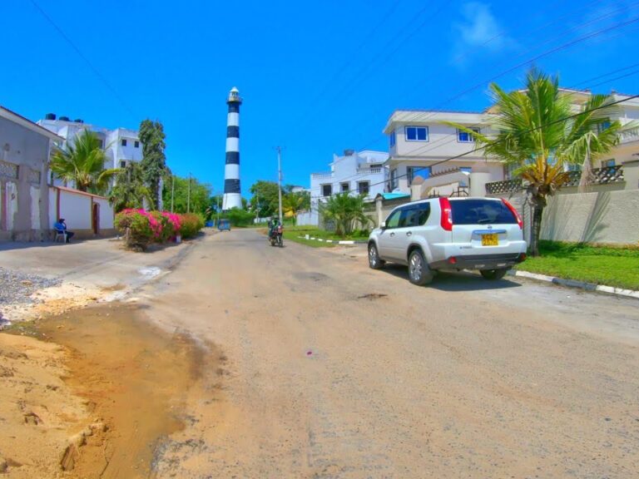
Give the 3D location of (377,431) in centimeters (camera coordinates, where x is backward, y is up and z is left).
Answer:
(-311, -133, -40)

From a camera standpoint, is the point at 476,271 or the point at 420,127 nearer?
the point at 476,271

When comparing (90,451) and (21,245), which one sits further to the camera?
(21,245)

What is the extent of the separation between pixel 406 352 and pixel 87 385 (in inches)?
123

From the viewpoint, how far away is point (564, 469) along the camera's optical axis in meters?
2.60

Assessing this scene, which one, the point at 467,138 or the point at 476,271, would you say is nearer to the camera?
the point at 476,271

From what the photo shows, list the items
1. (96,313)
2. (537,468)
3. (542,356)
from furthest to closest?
(96,313) > (542,356) > (537,468)

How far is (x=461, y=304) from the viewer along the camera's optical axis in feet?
23.6

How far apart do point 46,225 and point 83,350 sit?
15578 mm

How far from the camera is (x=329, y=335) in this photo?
5617 millimetres

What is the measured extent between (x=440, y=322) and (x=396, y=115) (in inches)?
1149

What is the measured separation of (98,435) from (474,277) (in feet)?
27.5

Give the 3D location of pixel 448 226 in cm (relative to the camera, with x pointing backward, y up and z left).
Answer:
(-820, 24, -236)

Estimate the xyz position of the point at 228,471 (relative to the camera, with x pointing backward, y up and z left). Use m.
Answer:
(-2.66, -1.38, 0.54)

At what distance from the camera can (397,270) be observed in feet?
38.0

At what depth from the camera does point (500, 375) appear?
4097 millimetres

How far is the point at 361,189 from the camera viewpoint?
4829 cm

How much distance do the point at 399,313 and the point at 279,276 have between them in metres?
4.94

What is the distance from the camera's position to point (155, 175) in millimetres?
35853

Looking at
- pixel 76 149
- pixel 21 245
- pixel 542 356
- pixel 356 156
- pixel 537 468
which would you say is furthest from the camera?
pixel 356 156

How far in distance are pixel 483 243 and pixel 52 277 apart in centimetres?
844

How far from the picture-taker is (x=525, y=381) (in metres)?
3.95

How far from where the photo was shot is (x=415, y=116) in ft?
110
